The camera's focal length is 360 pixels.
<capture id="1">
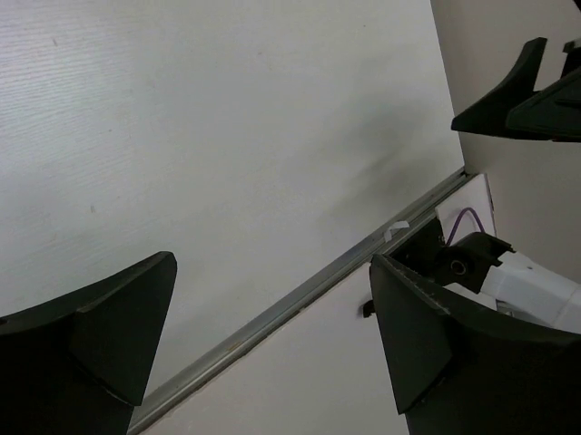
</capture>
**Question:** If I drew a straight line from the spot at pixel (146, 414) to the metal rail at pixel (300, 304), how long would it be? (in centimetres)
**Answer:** ~22.4 centimeters

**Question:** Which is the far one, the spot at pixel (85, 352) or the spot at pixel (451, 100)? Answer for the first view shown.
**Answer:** the spot at pixel (451, 100)

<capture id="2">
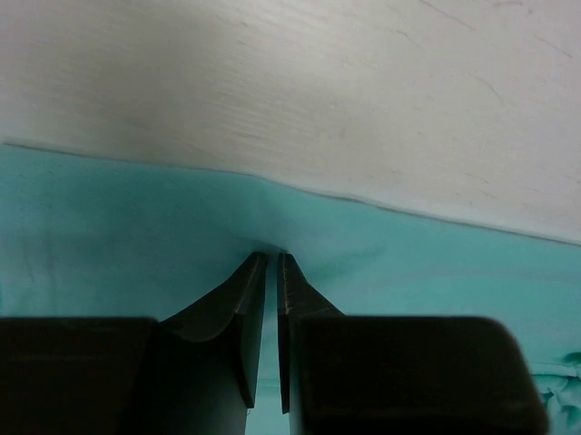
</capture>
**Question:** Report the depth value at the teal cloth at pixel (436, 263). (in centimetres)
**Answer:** ~17.4 centimeters

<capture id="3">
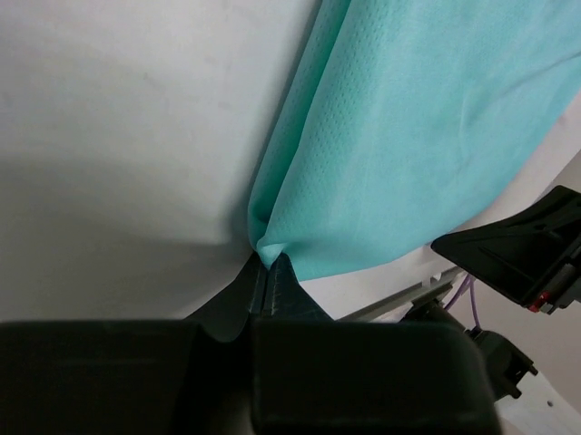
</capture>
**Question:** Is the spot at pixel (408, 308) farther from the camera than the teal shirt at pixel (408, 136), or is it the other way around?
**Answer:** the spot at pixel (408, 308)

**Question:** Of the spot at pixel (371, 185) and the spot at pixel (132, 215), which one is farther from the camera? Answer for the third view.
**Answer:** the spot at pixel (371, 185)

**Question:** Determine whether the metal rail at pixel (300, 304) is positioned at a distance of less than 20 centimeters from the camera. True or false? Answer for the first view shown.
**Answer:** false

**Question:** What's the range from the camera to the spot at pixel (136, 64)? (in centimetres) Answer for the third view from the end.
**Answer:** ~35.0 centimeters

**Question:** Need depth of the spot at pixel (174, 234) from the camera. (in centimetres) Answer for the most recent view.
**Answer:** ~10.9 centimeters

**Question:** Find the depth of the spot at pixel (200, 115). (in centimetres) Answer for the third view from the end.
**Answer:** ~39.2 centimeters

